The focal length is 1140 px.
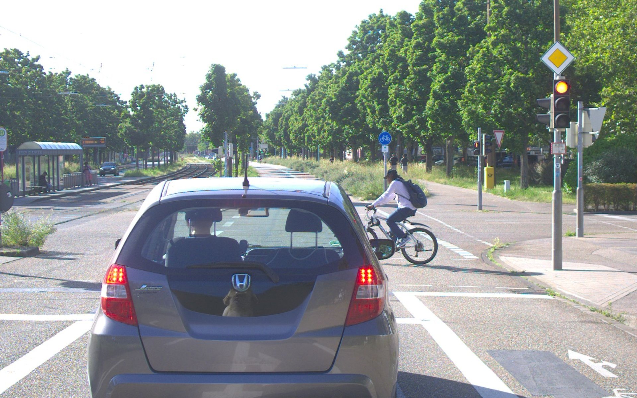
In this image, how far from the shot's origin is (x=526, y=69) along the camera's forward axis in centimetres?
5316

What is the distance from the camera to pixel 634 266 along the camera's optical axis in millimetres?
19420

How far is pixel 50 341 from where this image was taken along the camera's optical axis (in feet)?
34.7

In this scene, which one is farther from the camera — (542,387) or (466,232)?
(466,232)

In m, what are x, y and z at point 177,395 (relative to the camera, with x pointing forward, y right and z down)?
(5.65, -0.69, 0.99)

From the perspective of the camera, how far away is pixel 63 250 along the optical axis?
76.2ft

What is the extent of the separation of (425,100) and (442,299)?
62649mm

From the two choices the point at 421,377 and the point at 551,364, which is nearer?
the point at 421,377

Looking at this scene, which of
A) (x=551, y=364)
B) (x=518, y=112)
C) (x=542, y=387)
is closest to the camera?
(x=542, y=387)

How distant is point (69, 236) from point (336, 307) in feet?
75.5

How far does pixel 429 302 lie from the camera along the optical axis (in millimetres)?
14241

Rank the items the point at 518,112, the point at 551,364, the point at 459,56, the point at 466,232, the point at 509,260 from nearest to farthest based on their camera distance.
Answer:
the point at 551,364, the point at 509,260, the point at 466,232, the point at 518,112, the point at 459,56

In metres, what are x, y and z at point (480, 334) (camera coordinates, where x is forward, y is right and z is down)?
(11.40, 1.65, 1.39)

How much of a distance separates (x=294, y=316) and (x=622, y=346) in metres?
5.93

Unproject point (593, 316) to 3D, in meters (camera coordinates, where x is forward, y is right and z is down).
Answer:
(13.17, 3.21, 1.40)

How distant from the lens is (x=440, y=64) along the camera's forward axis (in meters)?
76.1

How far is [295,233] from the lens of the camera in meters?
6.93

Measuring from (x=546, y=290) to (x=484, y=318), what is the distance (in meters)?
4.20

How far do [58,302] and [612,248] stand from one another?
13706 mm

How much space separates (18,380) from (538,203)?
41.3 metres

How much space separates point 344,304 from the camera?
5.74 metres

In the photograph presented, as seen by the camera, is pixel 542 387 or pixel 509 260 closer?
pixel 542 387

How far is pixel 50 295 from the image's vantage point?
48.2 ft
